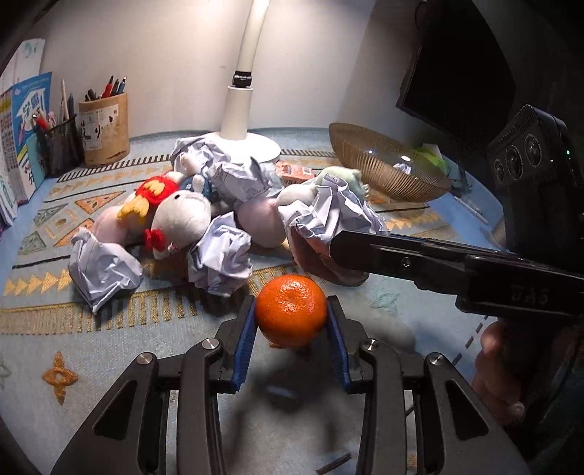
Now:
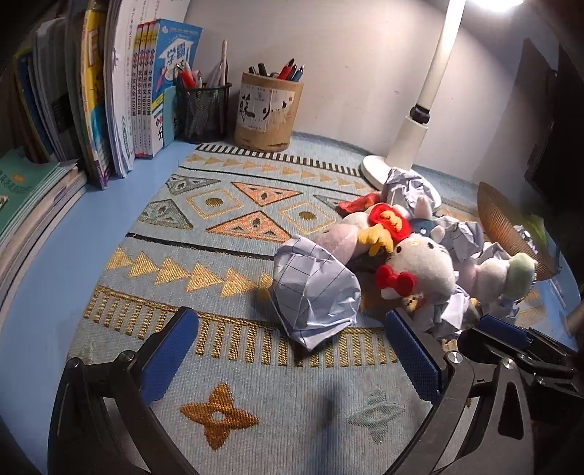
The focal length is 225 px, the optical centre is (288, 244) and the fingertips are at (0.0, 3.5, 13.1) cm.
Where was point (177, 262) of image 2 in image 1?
[36, 276]
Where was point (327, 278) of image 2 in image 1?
[87, 253]
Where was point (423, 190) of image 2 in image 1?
[207, 149]
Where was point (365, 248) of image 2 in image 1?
[130, 220]
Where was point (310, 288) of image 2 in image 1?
[81, 264]
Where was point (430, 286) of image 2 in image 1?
[176, 235]
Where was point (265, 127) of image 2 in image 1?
[101, 144]
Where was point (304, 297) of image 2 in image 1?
[80, 271]
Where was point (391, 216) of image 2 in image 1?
[152, 185]
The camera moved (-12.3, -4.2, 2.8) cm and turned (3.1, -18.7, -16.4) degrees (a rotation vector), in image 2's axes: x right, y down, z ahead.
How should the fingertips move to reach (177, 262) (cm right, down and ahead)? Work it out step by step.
In image 1: (36, 276)
Lens distortion: too large to triangulate
Depth ≈ 16.4 cm
Right of the camera ≈ -9.0 cm
Down from the camera ≈ 1.5 cm
From the fingertips = (right, down, depth) − fingertips = (-9.0, 1.5, 16.4) − (0.0, 3.5, 13.1) = (-9.0, -2.0, 3.3) cm
Is that point where the fingertips would close? no
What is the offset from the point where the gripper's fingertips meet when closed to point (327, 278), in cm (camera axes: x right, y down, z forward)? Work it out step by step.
In image 1: (87, 253)
Lens distortion: too large to triangulate
Depth ≈ 12.7 cm
Right of the camera = (x − centre x) × depth / focal length = (327 − 288) × 12.7 / 225 = 2.2 cm
Down from the camera = (y − centre y) × depth / focal length = (278 − 244) × 12.7 / 225 = 1.9 cm
From the fingertips = (right, down, depth) − fingertips = (2.2, 1.9, 12.7) − (0.0, 3.5, 13.1) = (2.2, -1.6, -0.4) cm
Is that point where the fingertips would close? maybe
